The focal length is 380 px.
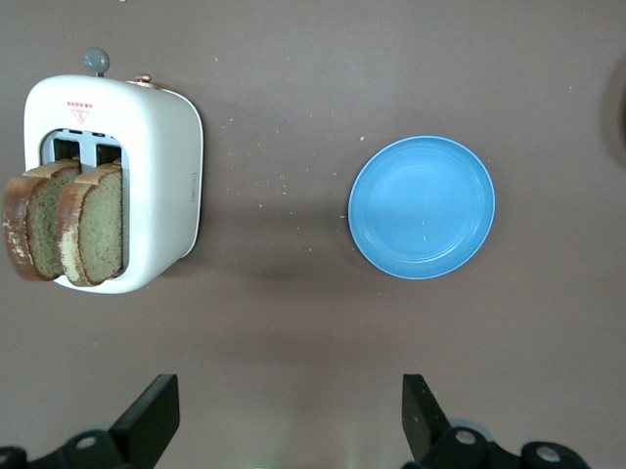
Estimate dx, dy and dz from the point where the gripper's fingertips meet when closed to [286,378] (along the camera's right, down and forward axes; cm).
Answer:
(-3.9, 16.6, 45.3)

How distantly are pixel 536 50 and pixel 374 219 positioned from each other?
0.979ft

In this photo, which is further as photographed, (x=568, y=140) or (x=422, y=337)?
(x=422, y=337)

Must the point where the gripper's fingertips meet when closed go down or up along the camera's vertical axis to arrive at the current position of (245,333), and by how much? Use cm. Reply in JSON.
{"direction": "down", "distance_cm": 8.7}

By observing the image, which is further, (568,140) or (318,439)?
(318,439)

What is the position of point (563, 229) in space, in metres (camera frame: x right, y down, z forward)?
(0.357, -0.014, 0.542)

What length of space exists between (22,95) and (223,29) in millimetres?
289

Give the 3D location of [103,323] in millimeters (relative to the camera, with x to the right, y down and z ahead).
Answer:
(-338, 135, 597)

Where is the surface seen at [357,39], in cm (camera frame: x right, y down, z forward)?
(5.3, -25.5, 48.1)

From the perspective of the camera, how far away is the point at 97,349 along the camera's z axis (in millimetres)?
610

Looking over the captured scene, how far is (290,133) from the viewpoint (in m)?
0.52

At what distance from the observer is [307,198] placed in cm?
53.8

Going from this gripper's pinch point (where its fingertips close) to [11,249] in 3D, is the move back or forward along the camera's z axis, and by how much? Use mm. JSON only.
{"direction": "forward", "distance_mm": 151}

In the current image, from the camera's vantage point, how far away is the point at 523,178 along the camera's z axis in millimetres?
524

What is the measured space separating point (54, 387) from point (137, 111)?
0.54m

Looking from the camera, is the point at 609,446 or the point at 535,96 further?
the point at 609,446

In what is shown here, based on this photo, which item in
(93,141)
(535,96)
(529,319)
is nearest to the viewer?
(93,141)

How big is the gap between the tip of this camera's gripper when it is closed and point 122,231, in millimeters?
300

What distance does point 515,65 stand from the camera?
486 millimetres

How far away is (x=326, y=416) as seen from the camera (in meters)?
0.64

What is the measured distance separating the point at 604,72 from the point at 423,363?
0.48m

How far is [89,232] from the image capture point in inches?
13.00

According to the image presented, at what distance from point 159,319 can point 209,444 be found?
0.25m

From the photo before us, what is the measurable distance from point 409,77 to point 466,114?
3.59 inches

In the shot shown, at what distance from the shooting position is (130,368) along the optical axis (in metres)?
0.62

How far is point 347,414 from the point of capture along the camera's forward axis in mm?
634

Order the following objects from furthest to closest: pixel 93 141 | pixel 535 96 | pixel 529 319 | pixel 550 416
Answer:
pixel 550 416, pixel 529 319, pixel 535 96, pixel 93 141
